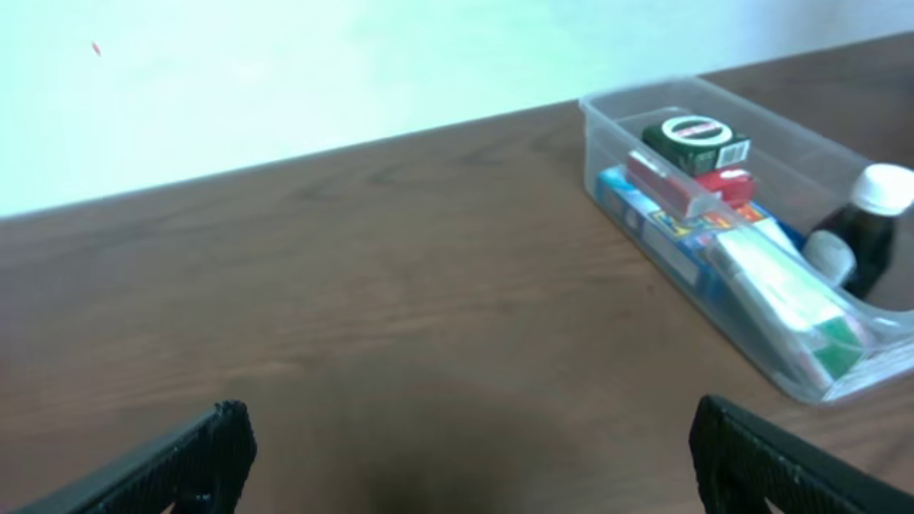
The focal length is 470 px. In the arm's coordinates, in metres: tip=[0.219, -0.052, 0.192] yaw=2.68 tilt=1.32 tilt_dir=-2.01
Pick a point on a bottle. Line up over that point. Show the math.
Bottle: pixel (849, 247)
Where the gripper would land: below the picture
Error right in the picture ≈ 0.256 m
Error up in the picture ≈ 0.191 m
Picture right, in the arm's axes = (cos(yaw), sin(yaw)) = (cos(2.68), sin(2.68)) = (-0.895, 0.445)
Picture up, in the arm's axes = (-sin(yaw), cos(yaw)) = (-0.445, -0.895)
Move = error right · picture right + error up · picture up = 0.256 · (-0.895, 0.445) + 0.191 · (-0.445, -0.895) = (-0.314, -0.057) m
Target = tip + move = (0.219, -0.052) + (-0.314, -0.057) = (-0.095, -0.109) m
Distance to move = √((-0.314)² + (-0.057)²) = 0.319 m
Lined up before the move (within 0.02 m)? 0.319 ≥ 0.02, so no
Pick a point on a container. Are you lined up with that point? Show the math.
Container: pixel (826, 341)
Where the gripper would land: below the picture
Error right in the picture ≈ 0.216 m
Error up in the picture ≈ 0.131 m
Picture right, in the arm's axes = (cos(yaw), sin(yaw)) = (cos(2.68), sin(2.68)) = (-0.895, 0.445)
Picture up, in the arm's axes = (-sin(yaw), cos(yaw)) = (-0.445, -0.895)
Move = error right · picture right + error up · picture up = 0.216 · (-0.895, 0.445) + 0.131 · (-0.445, -0.895) = (-0.252, -0.021) m
Target = tip + move = (0.219, -0.052) + (-0.252, -0.021) = (-0.033, -0.073) m
Distance to move = √((-0.252)² + (-0.021)²) = 0.253 m
Lined up (within 0.02 m)? 0.253 ≥ 0.02, so no
